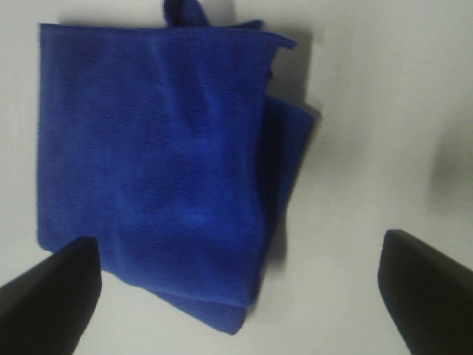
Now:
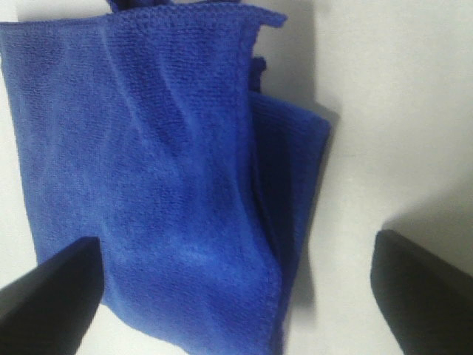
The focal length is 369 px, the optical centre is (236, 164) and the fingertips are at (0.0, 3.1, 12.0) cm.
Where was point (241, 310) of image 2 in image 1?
[231, 256]
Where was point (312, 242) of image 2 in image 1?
[290, 207]
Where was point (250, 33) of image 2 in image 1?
[271, 51]
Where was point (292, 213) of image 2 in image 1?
[279, 182]
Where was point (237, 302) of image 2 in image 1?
[228, 251]
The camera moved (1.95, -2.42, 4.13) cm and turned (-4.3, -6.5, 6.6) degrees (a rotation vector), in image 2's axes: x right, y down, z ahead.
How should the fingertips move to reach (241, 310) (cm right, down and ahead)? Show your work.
Same point in image 1: (231, 256)
Lens distortion: small
Without the rotation = (231, 256) rotated by (4.3, 6.5, -6.6) degrees = (282, 225)
Disparity in y = 225 - 310 = -85 px
Pixels from centre = 225 - 164 = 61 px
Depth = (focal length * move down - pixels from centre * move ahead) / disparity = (369 * (-2.42) - 61 * 4.13) / (-85) = (-892.98 - 251.93) / (-85) = -1144.91 / (-85) = 13.5 cm
Right of the camera = (x - centre x) * depth / focal length = (241 - 236) * 13.5 / 369 = 0.2 cm
Down from the camera = (y - centre y) * depth / focal length = (310 - 164) * 13.5 / 369 = 5.3 cm
From the fingertips = (right, down, depth) - fingertips = (0.2, 5.3, 13.5) - (0.0, 3.1, 12.0) = (0.2, 2.2, 1.5) cm
Would the fingertips close on that exact spot? no
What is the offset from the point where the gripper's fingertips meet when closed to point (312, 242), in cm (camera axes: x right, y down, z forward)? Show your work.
Same point in image 1: (290, 207)
Lens distortion: small
Without the rotation = (290, 207) rotated by (4.3, 6.5, -6.6) degrees = (336, 171)
Disparity in y = 171 - 242 = -71 px
Pixels from centre = 171 - 164 = 7 px
Depth = (focal length * move down - pixels from centre * move ahead) / disparity = (369 * (-2.42) - 7 * 4.13) / (-71) = (-892.98 - 28.91) / (-71) = -921.89 / (-71) = 13.0 cm
Right of the camera = (x - centre x) * depth / focal length = (312 - 236) * 13.0 / 369 = 2.7 cm
Down from the camera = (y - centre y) * depth / focal length = (242 - 164) * 13.0 / 369 = 2.7 cm
From the fingertips = (right, down, depth) - fingertips = (2.7, 2.7, 13.0) - (0.0, 3.1, 12.0) = (2.7, -0.4, 1.0) cm
Would the fingertips close on that exact spot? maybe
